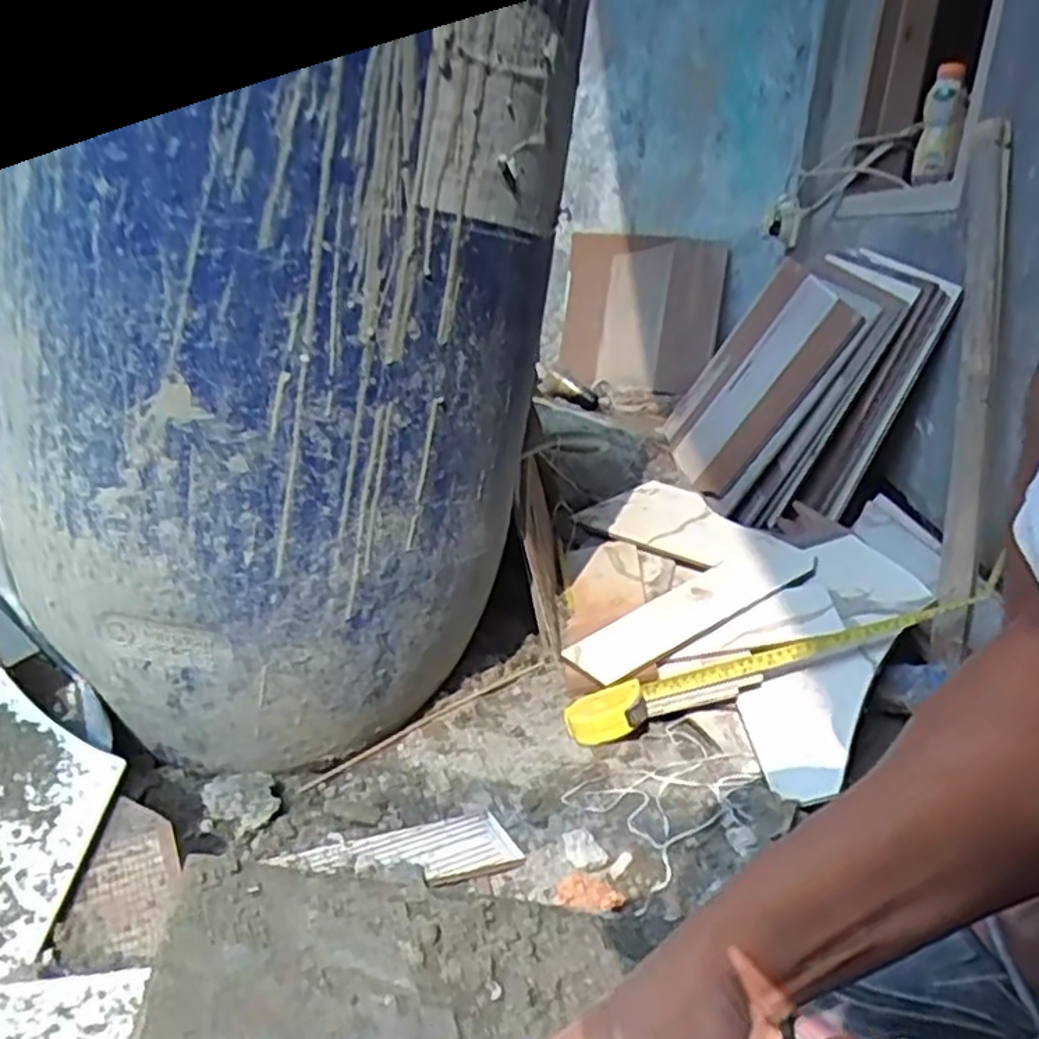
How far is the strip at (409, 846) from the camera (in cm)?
64.8
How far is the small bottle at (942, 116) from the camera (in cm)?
130.0
